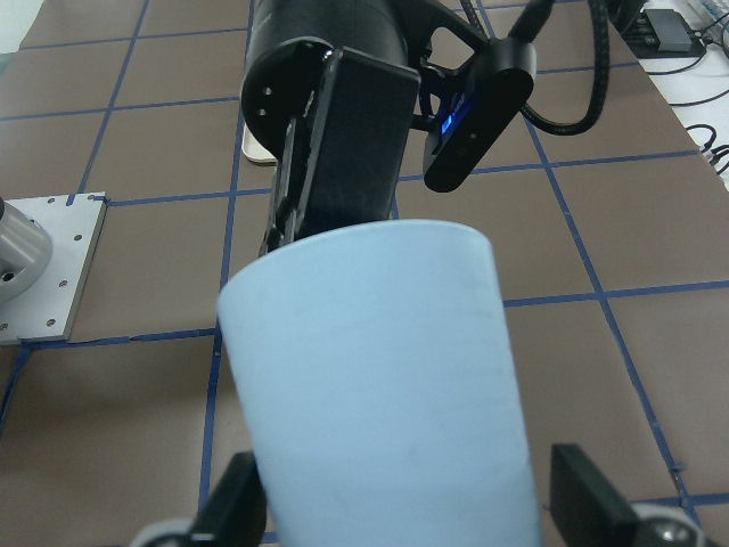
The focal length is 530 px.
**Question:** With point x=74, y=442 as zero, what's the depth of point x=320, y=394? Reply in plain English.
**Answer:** Close to -46.1 cm.

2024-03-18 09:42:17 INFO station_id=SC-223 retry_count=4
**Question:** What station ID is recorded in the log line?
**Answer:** The recorded station ID is SC-223.

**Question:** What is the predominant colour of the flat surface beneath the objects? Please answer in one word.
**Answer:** Brown

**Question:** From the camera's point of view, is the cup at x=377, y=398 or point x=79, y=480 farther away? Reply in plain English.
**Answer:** Point x=79, y=480, it's more distant.

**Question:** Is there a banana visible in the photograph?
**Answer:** No, there is no banana.

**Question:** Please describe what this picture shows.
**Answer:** A pale blue cup-like object appears close to the camera in front of a black robotic arm, above a brown surface marked with a grid of blue lines.

